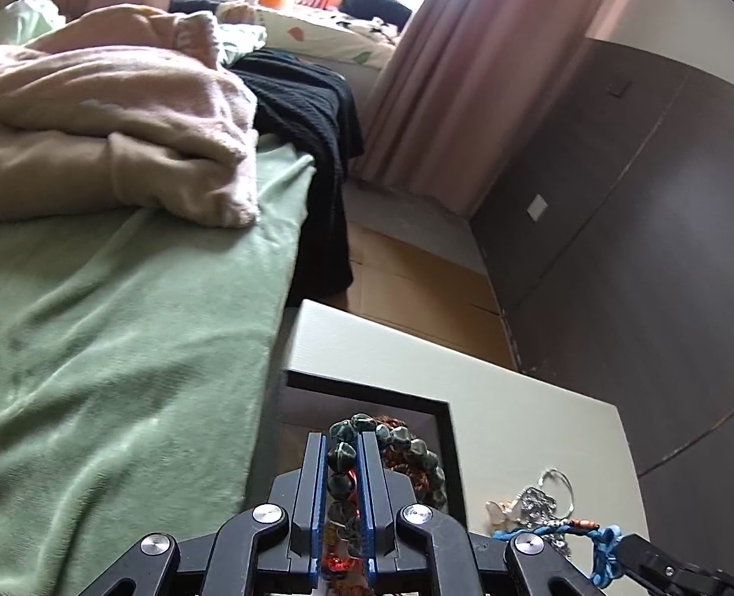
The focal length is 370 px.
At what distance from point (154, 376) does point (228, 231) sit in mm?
183

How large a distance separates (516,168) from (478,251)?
42.6 centimetres

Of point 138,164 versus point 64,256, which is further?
point 138,164

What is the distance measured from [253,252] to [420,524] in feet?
1.019

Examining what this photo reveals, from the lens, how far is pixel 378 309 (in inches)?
41.44

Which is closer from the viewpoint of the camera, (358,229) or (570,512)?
(570,512)

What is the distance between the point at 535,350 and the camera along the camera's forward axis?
3.527ft

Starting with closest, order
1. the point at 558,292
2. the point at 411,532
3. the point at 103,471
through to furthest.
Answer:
the point at 411,532 < the point at 103,471 < the point at 558,292

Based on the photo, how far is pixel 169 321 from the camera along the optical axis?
9.45 inches

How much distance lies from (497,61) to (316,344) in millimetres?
1486

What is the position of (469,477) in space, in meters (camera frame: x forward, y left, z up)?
(0.249, -0.082, -0.135)

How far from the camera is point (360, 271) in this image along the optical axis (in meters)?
1.150

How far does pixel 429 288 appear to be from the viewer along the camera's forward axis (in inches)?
48.61

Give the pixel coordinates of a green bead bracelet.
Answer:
(344, 456)

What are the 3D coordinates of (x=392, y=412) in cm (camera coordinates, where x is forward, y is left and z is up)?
(20.8, -1.6, -6.7)

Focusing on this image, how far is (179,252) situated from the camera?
293mm

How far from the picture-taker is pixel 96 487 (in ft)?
0.449

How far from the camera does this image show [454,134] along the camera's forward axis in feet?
4.704
